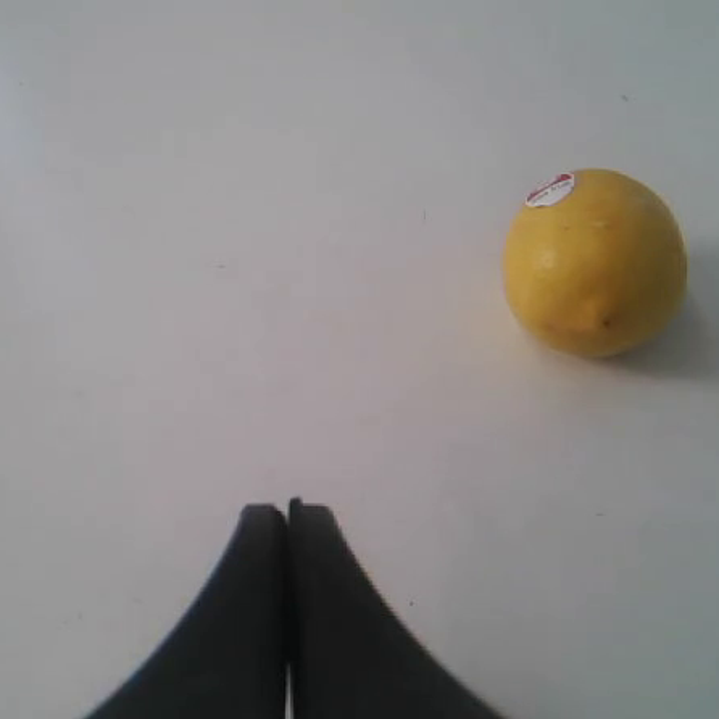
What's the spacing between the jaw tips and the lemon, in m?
about 0.159 m

